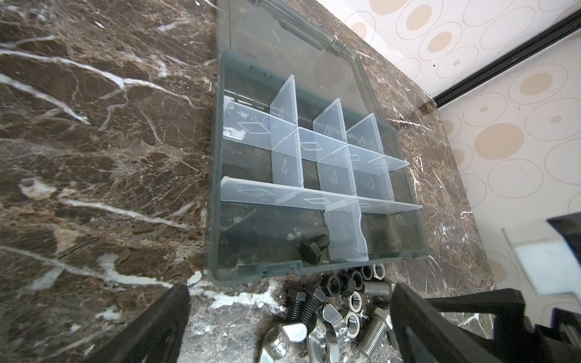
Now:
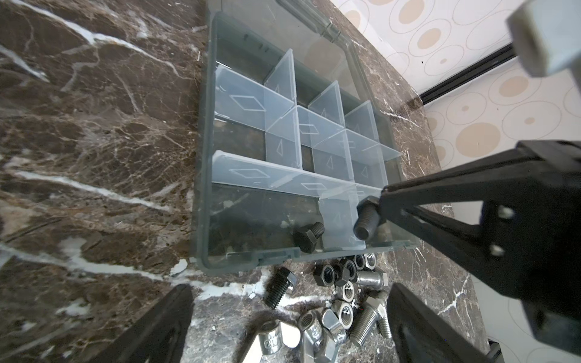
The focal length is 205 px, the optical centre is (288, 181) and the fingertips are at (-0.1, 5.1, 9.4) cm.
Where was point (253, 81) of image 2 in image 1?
[257, 110]
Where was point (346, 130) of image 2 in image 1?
[348, 145]
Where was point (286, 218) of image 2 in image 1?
[293, 231]
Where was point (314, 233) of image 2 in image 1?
[318, 245]
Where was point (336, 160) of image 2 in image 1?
[340, 173]
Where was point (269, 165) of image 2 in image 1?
[272, 186]
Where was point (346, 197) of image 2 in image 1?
[350, 210]
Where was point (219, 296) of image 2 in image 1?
[230, 305]
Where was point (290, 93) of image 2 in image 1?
[292, 116]
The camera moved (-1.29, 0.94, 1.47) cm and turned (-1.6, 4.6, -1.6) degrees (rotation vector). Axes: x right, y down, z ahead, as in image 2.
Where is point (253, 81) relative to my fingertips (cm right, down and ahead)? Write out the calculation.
Same point in image 1: (257, 110)
Lens distortion: small
Corrected for the turn = (257, 110) rotated by (1.6, -4.6, 1.6) degrees = (242, 101)
Shift in y = 101 − 81 = 20 px
Pixels from centre = 101 − 181 = -80 px
Depth = (focal length × move down − pixels from centre × move ahead) / shift = (205 × 0.94 − (-80) × 1.47) / 20 = (192.7 − (-117.6)) / 20 = 310.3 / 20 = 15.5 cm
Right of the camera ≈ -2.7 cm
Down from the camera ≈ -7.1 cm
Offset = (right, down, depth) − fingertips = (-2.7, -7.1, 15.5) − (-0.1, 5.1, 9.4) = (-2.6, -12.2, 6.1) cm
Is that point where the fingertips would close? no
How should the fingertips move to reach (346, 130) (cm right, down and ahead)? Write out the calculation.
Same point in image 1: (348, 145)
Lens distortion: small
Corrected for the turn = (348, 145) rotated by (1.6, -4.6, 1.6) degrees = (332, 141)
Shift in x = 332 − 346 = -14 px
Pixels from centre = 332 − 288 = 44 px
Depth = (focal length × move right − pixels from centre × move ahead) / shift = (205 × (-1.29) − 44 × 1.47) / (-14) = (-264.45 − 64.68) / (-14) = -329.13 / (-14) = 23.5 cm
Right of the camera ≈ 6.7 cm
Down from the camera ≈ -5.5 cm
Offset = (right, down, depth) − fingertips = (6.7, -5.5, 23.5) − (-0.1, 5.1, 9.4) = (6.8, -10.6, 14.1) cm
Is that point where the fingertips would close? no
